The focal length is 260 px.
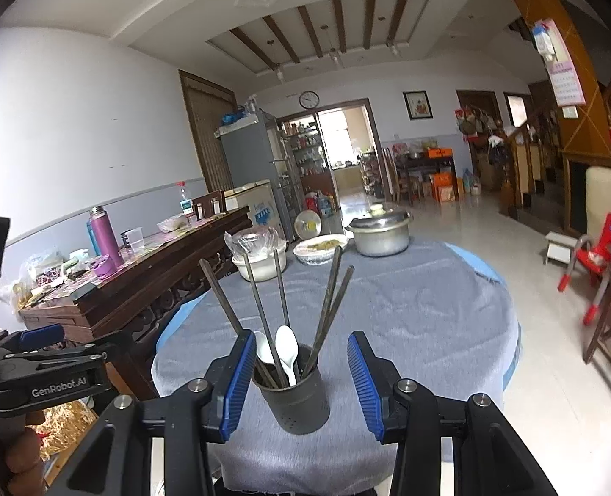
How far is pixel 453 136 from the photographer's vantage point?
13.397 feet

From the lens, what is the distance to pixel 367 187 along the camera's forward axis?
16.902 feet

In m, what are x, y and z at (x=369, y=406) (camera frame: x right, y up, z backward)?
(0.023, -0.054, -0.076)

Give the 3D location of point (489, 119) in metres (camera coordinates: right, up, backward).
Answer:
(3.661, 2.650, -3.770)

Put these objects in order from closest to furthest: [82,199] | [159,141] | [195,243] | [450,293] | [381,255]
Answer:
[450,293], [381,255], [195,243], [82,199], [159,141]

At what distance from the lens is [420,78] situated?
3.83 m

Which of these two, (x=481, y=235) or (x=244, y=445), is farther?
(x=481, y=235)

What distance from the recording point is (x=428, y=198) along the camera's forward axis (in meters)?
4.21

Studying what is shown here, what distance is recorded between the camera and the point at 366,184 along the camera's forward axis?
5.13m

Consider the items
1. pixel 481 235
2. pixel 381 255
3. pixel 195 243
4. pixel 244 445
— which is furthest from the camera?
pixel 481 235

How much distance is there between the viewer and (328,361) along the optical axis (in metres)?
0.40

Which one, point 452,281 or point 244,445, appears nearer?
point 244,445

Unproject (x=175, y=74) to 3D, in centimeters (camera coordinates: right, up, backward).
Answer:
(-147.8, 207.3, -226.2)

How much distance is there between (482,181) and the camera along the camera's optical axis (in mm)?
4011

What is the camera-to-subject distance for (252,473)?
238 mm

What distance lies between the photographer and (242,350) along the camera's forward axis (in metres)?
0.10

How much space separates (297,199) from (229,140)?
4.721ft

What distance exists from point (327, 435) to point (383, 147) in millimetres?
4929

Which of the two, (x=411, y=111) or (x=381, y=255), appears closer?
(x=381, y=255)

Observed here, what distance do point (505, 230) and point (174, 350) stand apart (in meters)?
2.94

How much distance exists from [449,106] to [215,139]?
4.22 metres

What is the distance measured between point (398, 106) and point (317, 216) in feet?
9.88

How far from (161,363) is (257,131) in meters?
3.07
